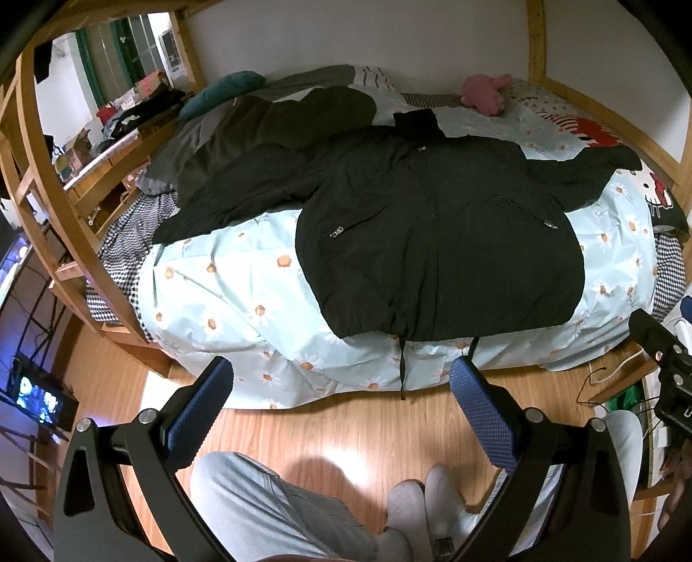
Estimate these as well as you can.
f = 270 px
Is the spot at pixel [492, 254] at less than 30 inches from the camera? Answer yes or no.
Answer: yes
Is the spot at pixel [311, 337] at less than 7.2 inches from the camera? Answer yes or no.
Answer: no
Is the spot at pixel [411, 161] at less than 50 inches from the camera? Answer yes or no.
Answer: yes
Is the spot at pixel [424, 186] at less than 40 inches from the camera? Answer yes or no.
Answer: yes
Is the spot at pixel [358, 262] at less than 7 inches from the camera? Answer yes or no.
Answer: no
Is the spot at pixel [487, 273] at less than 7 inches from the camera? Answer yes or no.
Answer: no
